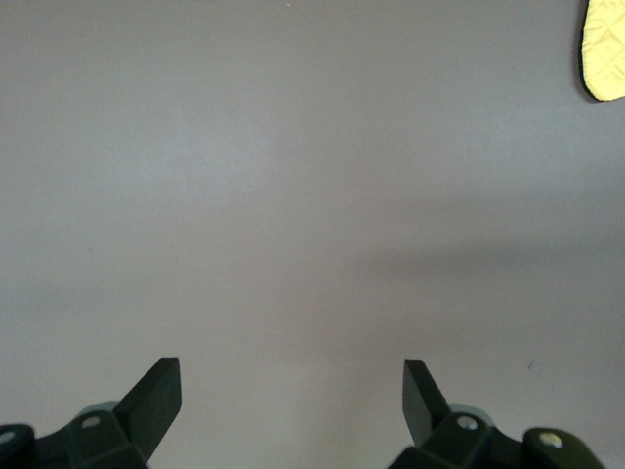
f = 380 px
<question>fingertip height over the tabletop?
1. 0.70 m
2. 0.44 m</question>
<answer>2. 0.44 m</answer>
